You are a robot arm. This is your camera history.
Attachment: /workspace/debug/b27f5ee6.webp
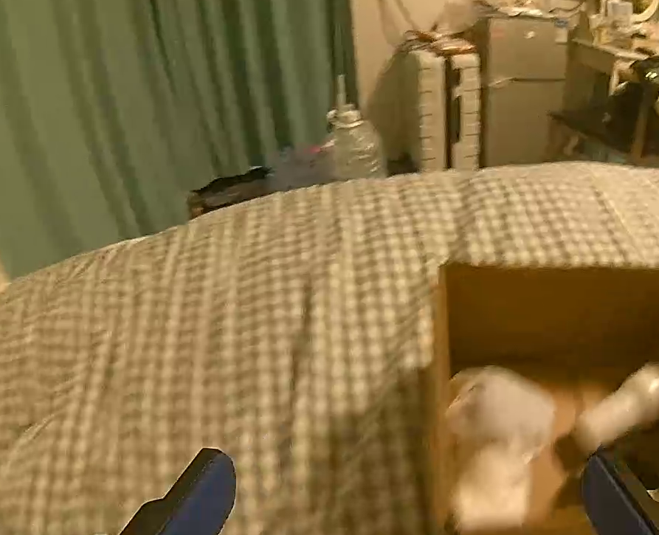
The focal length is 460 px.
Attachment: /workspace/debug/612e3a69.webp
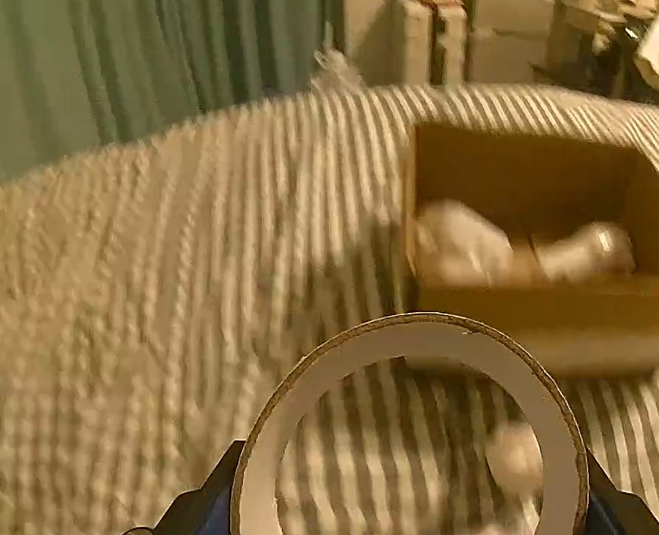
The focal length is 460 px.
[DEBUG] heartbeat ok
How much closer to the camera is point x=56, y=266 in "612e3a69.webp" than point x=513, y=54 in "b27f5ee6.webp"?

132.3 centimeters.

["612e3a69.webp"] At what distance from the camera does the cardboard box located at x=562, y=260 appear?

34.0 centimeters.

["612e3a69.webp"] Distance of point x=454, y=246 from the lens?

31.8 centimeters.

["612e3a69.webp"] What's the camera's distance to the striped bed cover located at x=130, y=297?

41.7 centimeters.

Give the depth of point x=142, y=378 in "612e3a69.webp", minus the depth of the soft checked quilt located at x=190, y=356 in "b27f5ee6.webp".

-8.2 centimeters.

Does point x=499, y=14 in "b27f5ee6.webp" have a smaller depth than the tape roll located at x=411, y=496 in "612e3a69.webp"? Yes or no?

No.

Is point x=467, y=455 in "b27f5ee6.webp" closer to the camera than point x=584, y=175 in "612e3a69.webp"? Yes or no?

Yes.

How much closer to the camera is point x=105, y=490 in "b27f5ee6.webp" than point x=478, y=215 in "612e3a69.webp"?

8.8 centimeters.

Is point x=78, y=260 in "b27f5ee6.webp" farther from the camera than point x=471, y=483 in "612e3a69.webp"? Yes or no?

Yes.

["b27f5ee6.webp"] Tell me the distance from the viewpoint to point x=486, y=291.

31.7 centimeters.

